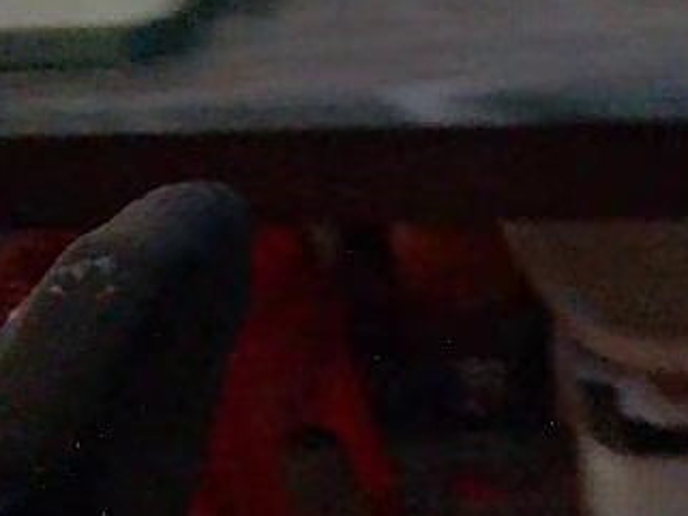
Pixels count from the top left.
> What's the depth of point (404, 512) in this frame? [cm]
100.3 cm
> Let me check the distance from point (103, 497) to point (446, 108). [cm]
31.9 cm
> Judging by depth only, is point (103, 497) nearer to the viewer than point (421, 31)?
Yes
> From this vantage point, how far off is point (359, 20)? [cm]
45.7 cm
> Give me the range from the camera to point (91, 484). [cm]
6.6 cm
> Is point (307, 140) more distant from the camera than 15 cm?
Yes
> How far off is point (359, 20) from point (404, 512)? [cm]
68.7 cm
